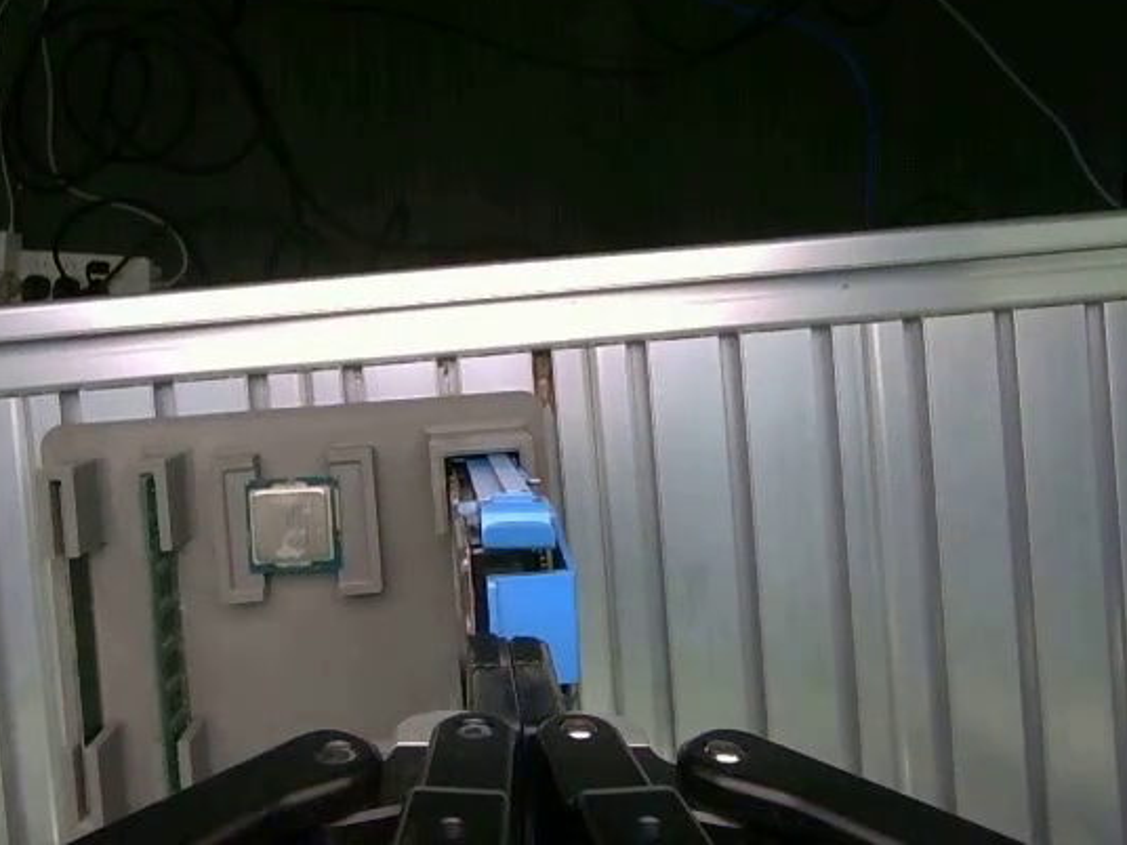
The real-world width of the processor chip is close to 0.034m.
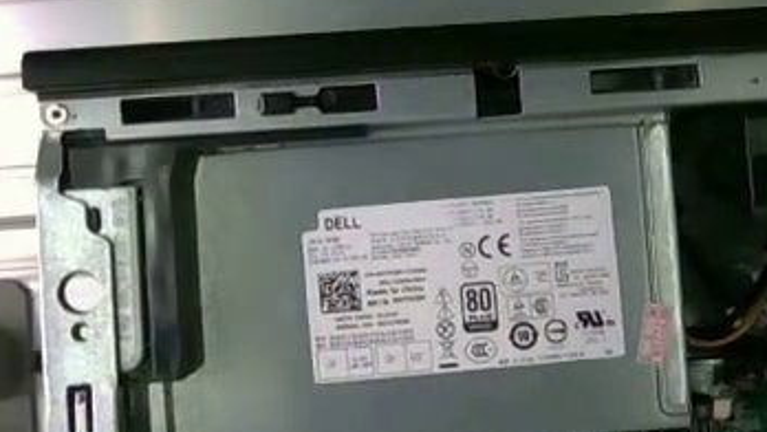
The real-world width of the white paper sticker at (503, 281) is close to 0.043m.
